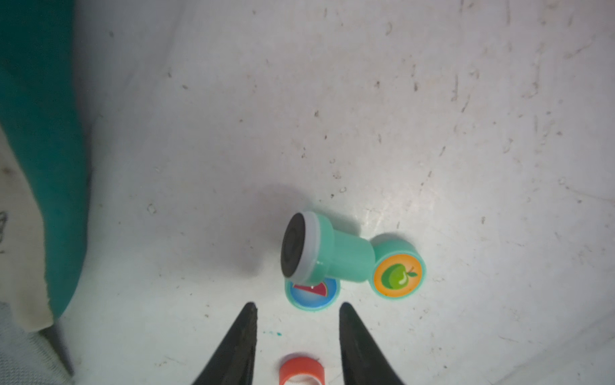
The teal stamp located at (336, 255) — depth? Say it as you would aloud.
eighty-five millimetres
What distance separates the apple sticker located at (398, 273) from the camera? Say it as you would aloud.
one hundred four millimetres
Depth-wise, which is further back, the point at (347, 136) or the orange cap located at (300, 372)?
the orange cap located at (300, 372)
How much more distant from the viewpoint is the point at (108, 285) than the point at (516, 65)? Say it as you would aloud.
twenty-four millimetres
